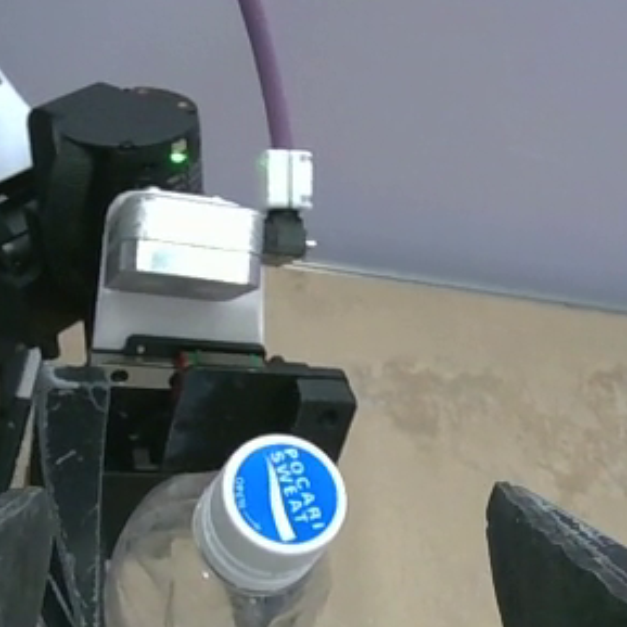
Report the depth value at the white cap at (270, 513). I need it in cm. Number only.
18.5
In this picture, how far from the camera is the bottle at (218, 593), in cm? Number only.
21.0
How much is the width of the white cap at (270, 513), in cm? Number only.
3.6
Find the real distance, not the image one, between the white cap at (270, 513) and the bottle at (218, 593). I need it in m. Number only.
0.036
